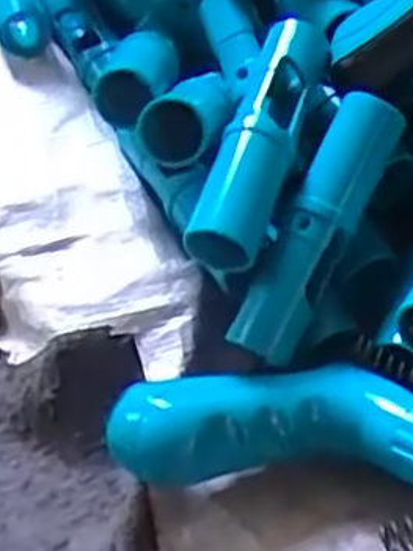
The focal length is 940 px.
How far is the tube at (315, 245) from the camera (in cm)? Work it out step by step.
Edge pixels: (382, 100), (255, 355)
Real size ≈ 12.0 cm
Size in pixels = √((382 - 255)² + (355 - 100)²) = 285 px
Distance from the camera = focal length × real size / size in pixels = 940 × 12.0 / 285 = 39.6 cm
